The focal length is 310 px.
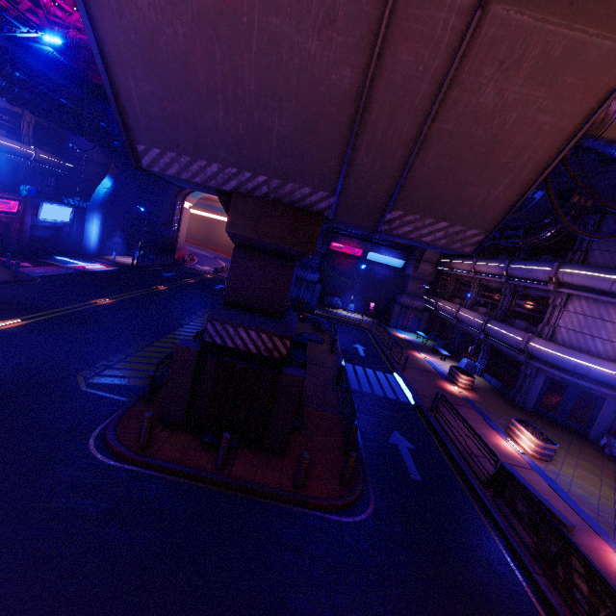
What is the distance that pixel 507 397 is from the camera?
69.8ft

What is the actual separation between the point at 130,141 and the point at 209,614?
10674 mm

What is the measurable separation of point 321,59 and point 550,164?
208 inches

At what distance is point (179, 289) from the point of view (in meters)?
28.5

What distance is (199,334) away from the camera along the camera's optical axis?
35.4 feet

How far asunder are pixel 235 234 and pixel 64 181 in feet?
126

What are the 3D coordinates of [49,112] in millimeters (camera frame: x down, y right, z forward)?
(-11894, -15693, 18703)

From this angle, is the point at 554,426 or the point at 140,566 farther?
the point at 554,426

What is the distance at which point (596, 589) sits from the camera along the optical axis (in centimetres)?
705

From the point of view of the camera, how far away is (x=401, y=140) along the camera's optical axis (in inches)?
269

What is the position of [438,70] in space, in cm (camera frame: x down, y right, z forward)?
(-442, 243, 574)

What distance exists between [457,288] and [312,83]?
31.1 meters

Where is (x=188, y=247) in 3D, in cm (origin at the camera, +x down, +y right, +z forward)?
(-1326, -2641, 6788)

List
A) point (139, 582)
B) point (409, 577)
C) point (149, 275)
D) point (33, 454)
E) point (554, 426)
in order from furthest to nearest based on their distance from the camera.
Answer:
point (149, 275), point (554, 426), point (33, 454), point (409, 577), point (139, 582)

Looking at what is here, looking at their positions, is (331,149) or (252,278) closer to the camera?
(331,149)

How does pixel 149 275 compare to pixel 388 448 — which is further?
pixel 149 275

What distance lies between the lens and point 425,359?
25656mm

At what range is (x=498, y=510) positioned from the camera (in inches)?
384

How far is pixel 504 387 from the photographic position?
2200 centimetres

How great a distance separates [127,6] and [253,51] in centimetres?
249

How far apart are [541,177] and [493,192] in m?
0.93

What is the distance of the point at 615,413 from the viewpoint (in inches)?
661

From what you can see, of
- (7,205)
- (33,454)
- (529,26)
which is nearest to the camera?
(529,26)
